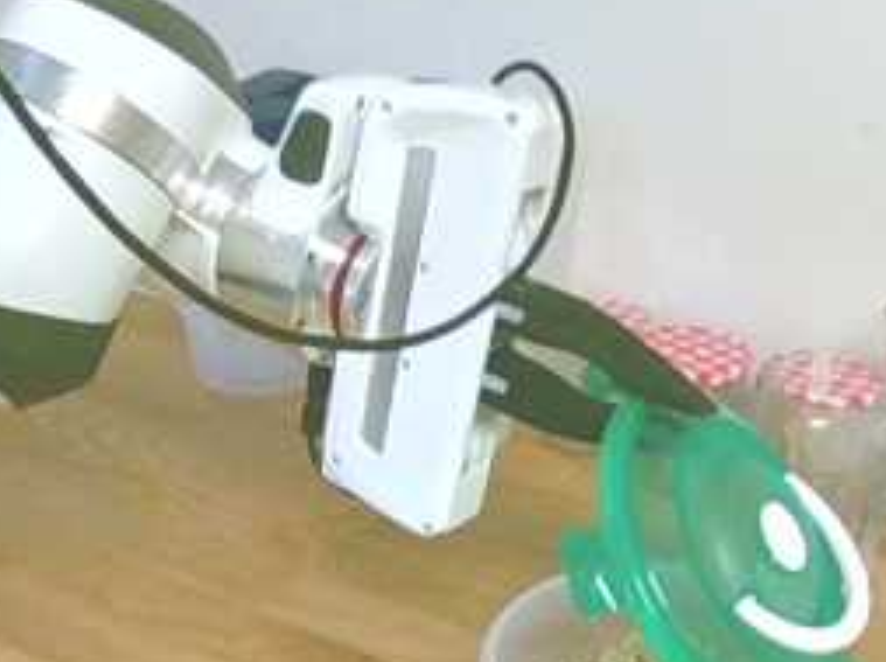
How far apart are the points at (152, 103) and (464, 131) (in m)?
0.124
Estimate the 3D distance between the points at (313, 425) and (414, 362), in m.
0.083
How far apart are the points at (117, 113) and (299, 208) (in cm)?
8.2
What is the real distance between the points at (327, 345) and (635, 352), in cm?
14.9
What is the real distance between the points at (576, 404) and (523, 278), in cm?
5.8
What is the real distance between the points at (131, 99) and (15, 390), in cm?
12.4
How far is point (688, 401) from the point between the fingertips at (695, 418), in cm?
1.5
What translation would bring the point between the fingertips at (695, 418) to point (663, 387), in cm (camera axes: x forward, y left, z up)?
-1.0, 1.4, 1.2
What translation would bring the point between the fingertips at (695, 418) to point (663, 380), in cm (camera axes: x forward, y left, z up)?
-0.9, 1.4, 1.5
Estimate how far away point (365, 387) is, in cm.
62.5
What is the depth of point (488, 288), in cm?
57.7
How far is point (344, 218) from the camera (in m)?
0.584
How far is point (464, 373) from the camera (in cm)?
59.3
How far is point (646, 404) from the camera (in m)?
0.577
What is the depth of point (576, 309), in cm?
57.9
